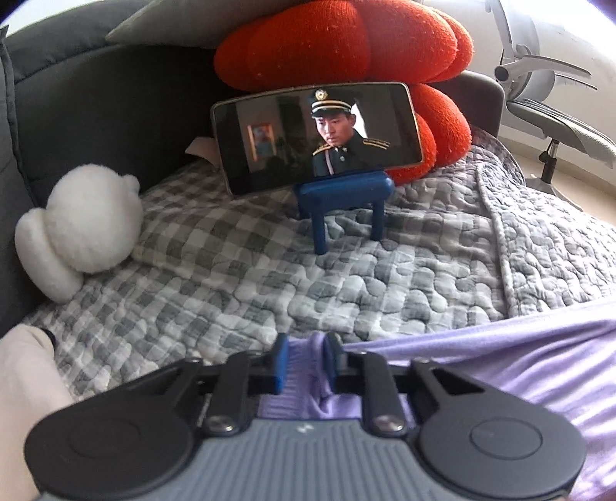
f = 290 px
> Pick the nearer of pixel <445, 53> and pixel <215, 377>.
Pixel <215, 377>.
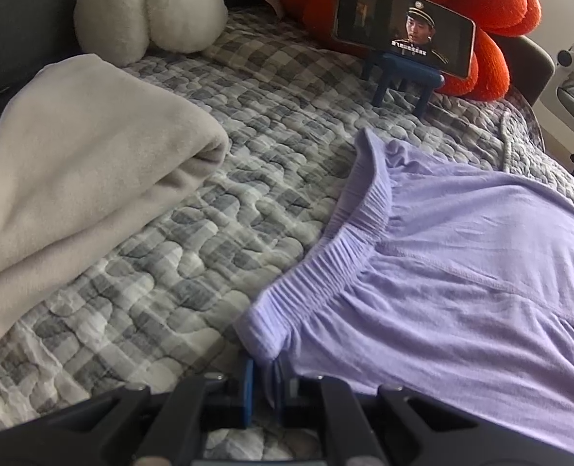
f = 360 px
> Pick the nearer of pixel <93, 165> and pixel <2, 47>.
Pixel <93, 165>.
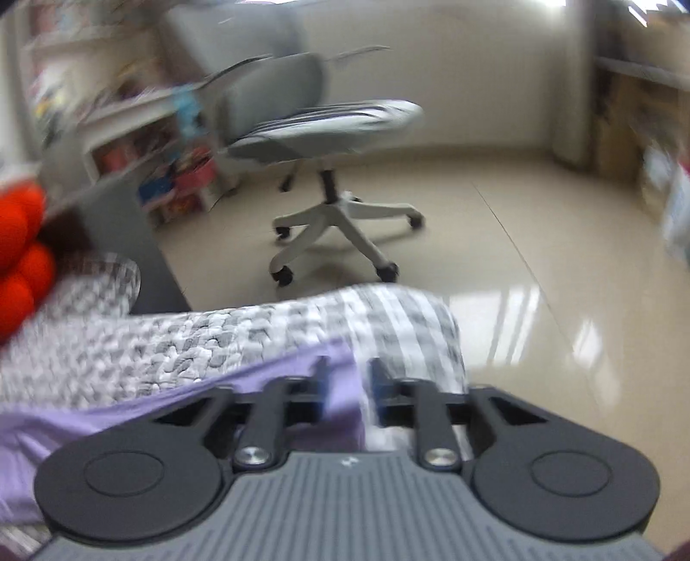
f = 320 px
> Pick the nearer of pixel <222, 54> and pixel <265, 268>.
Pixel <222, 54>.
